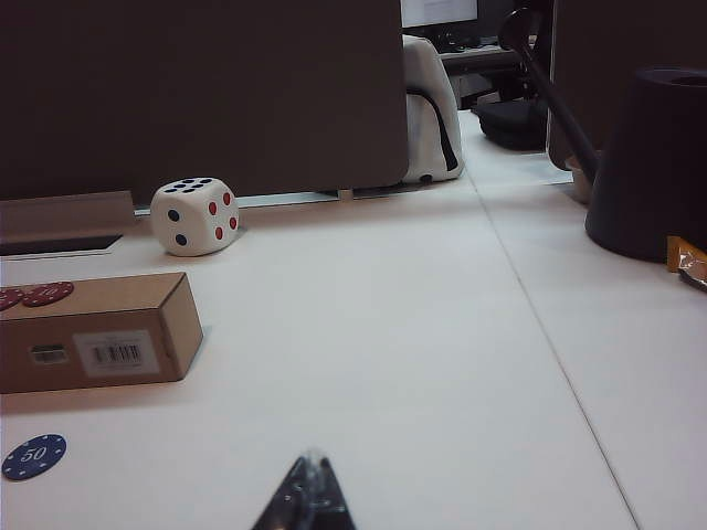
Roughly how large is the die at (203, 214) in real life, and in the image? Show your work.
Real span ~ 10.6 cm
Opposite edges: (152, 225), (237, 208)
Span in the image = sqrt((237 - 152)**2 + (225 - 208)**2) = 87 px
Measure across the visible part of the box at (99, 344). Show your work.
Real span ~ 9.1 cm
Opposite edges: (94, 279), (103, 386)
Span in the image = sqrt((103 - 94)**2 + (386 - 279)**2) = 107 px
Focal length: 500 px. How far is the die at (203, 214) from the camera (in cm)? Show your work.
Distance from the camera = focal length * real span / span in the image = 500 * 10.6 / 87 = 60.9 cm
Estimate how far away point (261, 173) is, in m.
0.764
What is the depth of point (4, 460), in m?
0.337
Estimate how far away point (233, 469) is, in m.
0.314
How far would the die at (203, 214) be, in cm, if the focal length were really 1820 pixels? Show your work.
Distance from the camera = focal length * real span / span in the image = 1820 * 10.6 / 87 = 221.7 cm
